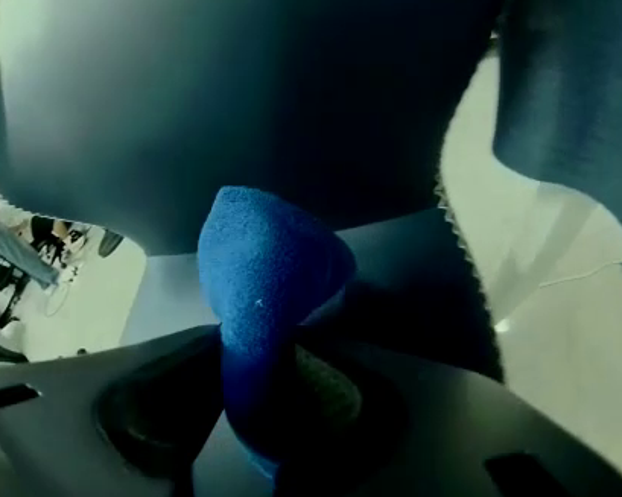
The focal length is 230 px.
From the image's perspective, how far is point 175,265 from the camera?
0.797ft

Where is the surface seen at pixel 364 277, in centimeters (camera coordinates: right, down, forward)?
(3.9, 2.1, 17.5)

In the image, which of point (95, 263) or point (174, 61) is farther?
point (95, 263)

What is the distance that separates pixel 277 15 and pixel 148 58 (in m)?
0.08

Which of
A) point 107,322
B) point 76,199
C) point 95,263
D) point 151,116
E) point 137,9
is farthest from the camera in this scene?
point 95,263

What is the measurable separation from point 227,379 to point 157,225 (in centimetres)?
19.3

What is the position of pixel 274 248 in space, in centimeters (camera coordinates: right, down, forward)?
(-1.5, 0.0, 9.8)

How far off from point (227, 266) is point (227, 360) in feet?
0.13

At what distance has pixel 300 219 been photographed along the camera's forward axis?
109 millimetres

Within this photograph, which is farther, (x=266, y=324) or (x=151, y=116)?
(x=151, y=116)

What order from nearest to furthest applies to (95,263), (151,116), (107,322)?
1. (151,116)
2. (107,322)
3. (95,263)

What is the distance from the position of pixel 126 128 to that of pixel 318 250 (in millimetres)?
165

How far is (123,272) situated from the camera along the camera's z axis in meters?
1.12

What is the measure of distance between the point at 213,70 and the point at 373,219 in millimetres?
161

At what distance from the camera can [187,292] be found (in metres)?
0.22

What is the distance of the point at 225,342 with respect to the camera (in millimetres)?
88

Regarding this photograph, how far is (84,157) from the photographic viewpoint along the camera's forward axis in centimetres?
13.3

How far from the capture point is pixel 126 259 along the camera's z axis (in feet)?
3.83

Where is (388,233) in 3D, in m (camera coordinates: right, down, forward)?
(0.060, -0.011, 0.181)

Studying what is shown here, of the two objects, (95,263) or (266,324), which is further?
(95,263)

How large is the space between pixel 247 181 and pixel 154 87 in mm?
94

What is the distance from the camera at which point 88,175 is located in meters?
0.15

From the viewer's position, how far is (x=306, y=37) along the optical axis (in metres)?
0.09
